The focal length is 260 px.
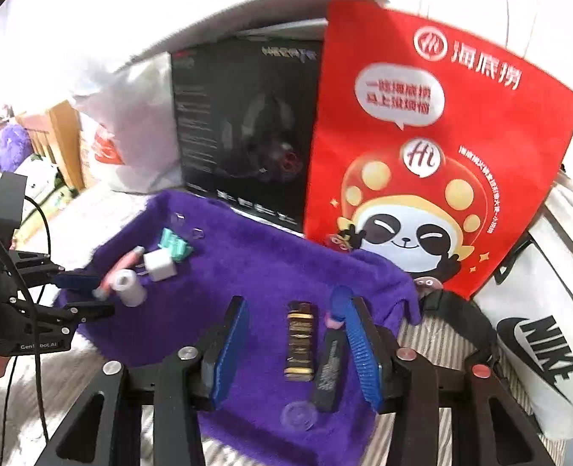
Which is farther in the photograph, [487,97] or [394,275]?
[394,275]

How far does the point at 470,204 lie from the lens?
0.190 meters

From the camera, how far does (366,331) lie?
0.089 meters

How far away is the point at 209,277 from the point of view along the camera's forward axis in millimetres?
281

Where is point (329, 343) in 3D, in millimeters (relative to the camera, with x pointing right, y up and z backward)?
(38, -100, -221)

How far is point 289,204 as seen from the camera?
320mm

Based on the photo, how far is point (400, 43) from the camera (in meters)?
0.146

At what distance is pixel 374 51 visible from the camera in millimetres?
159

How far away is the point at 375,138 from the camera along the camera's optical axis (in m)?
0.206

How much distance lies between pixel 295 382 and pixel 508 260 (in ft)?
0.807

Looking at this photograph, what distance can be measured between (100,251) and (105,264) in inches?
0.68

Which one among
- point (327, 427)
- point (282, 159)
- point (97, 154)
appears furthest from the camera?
point (97, 154)

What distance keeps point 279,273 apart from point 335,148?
0.146 m

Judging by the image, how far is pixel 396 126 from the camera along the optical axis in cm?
19.1

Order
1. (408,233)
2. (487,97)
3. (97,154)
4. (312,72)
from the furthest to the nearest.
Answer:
1. (97,154)
2. (408,233)
3. (312,72)
4. (487,97)

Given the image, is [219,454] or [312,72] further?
[312,72]

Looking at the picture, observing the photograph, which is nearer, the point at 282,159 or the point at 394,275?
the point at 394,275

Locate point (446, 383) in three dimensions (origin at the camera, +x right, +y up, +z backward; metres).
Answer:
(0.050, -0.048, -0.061)

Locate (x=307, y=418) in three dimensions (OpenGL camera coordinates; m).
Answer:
(0.015, -0.143, -0.166)

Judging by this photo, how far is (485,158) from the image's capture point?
0.164 metres

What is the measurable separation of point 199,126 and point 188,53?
99 mm

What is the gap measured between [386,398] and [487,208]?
0.207m

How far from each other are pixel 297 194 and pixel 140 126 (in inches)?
9.46
